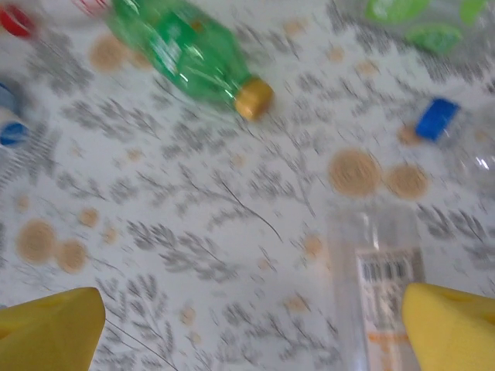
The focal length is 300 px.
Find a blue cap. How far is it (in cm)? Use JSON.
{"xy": [437, 117], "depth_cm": 20.7}
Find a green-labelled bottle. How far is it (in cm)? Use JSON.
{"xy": [191, 49], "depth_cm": 21.7}
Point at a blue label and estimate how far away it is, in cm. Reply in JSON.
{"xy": [14, 131], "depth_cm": 27.2}
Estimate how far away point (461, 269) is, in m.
0.219
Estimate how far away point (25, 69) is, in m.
0.311
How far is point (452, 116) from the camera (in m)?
0.205
